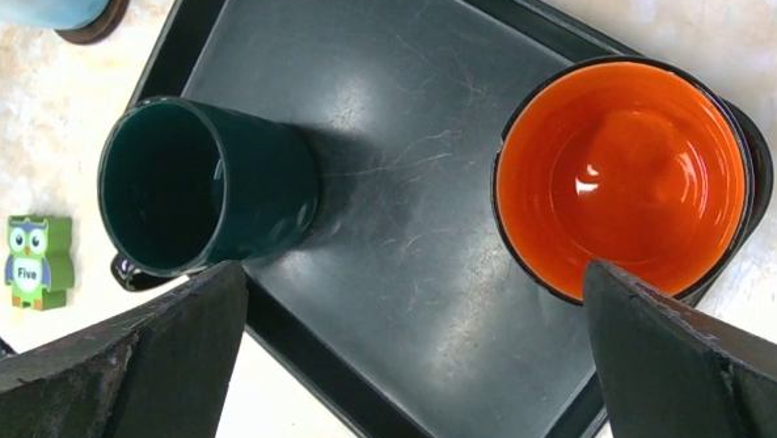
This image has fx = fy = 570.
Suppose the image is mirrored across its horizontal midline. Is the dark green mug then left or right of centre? left
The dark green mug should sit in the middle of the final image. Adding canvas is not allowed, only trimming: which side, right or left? right
